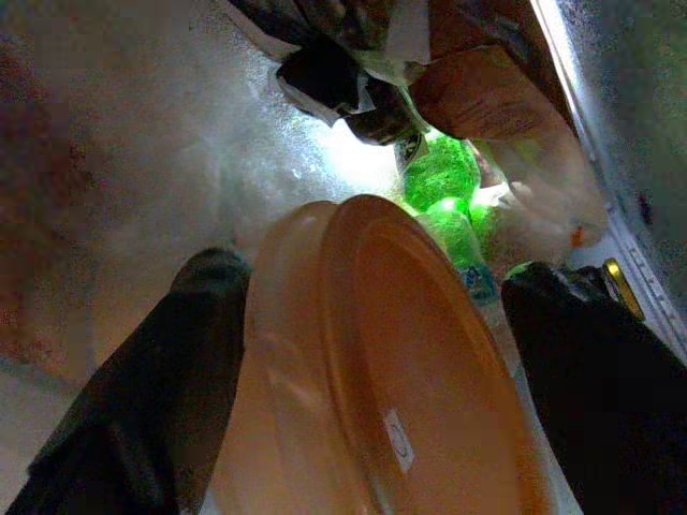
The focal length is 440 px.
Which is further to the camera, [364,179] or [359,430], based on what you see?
[364,179]

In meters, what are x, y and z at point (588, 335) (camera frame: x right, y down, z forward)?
(0.038, 0.013, 0.069)

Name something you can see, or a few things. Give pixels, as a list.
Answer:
- container (376, 385)

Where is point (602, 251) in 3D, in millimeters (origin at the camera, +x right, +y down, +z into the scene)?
(255, -5, 435)

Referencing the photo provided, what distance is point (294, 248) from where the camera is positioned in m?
0.097

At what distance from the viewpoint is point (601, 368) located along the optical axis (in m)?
0.066

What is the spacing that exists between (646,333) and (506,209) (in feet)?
1.019

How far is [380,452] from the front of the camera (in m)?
0.076

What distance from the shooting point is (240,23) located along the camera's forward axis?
0.752 ft

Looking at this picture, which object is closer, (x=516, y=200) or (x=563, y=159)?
(x=563, y=159)

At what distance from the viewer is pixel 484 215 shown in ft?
1.181

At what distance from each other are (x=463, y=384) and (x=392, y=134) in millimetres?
233

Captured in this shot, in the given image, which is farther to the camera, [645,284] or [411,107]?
[645,284]

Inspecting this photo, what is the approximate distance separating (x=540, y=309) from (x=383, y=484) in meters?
0.043

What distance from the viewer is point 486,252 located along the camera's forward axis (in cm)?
34.3

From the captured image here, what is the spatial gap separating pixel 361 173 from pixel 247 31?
155 millimetres

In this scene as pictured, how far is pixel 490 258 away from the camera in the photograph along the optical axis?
1.124ft

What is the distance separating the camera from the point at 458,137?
312 millimetres
